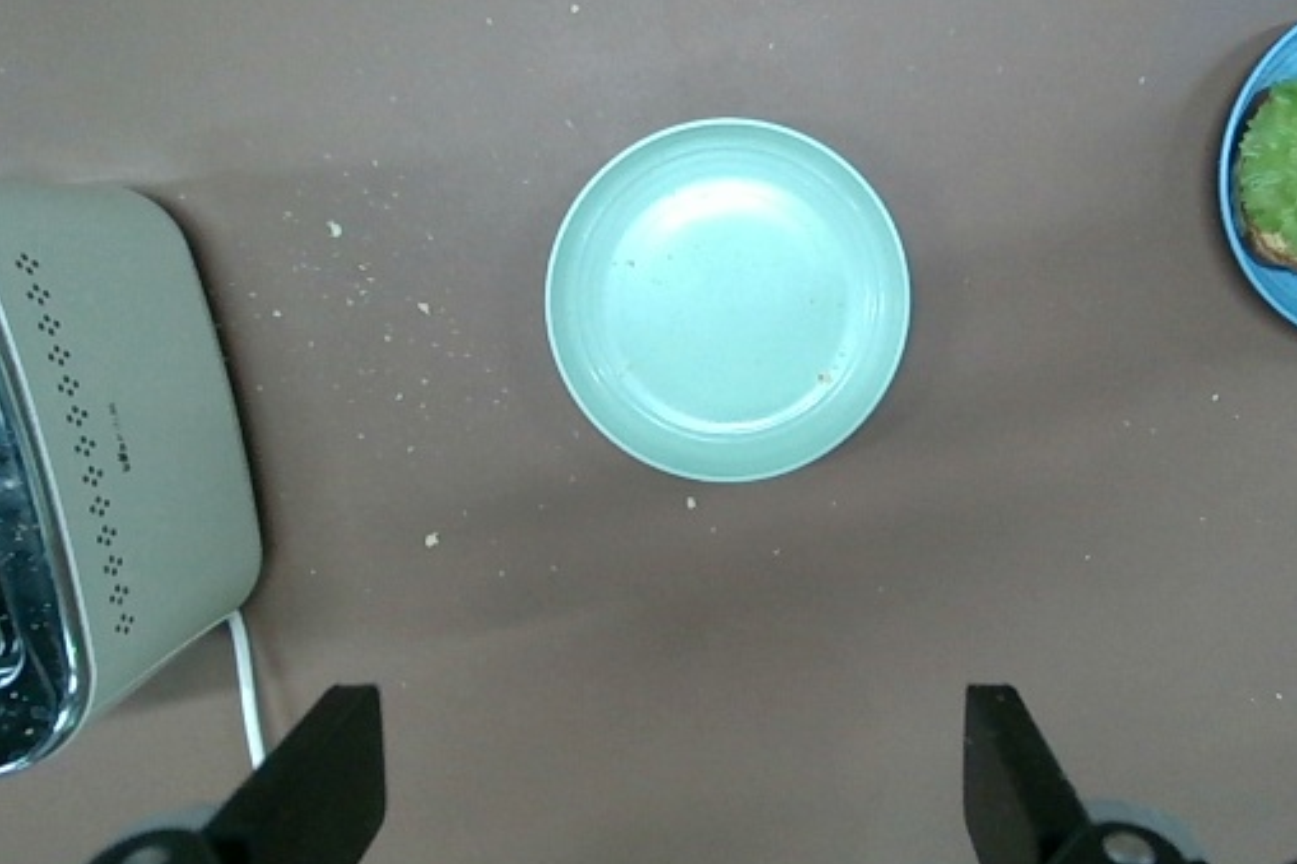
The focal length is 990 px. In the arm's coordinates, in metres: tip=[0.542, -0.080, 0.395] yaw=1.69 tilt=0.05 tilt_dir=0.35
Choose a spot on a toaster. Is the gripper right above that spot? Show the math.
Toaster: pixel (87, 539)
Where the gripper would land: (714, 349)
Gap right in the picture ≈ -0.258 m
Gap up in the picture ≈ -0.050 m
Picture right, in the arm's axes = (cos(yaw), sin(yaw)) = (cos(1.69), sin(1.69)) = (-0.119, 0.993)
Picture up, in the arm's axes = (-sin(yaw), cos(yaw)) = (-0.993, -0.119)
Move = gap right × picture right + gap up × picture up = -0.258 × (-0.119, 0.993) + (-0.050) × (-0.993, -0.119) = (0.080, -0.250) m
New position = tip + move = (0.542, -0.080) + (0.080, -0.250) = (0.622, -0.330) m
Distance to move = √(0.080² + (-0.250)²) = 0.262 m
Lined up (within 0.02 m)? 0.262 ≥ 0.02, so no
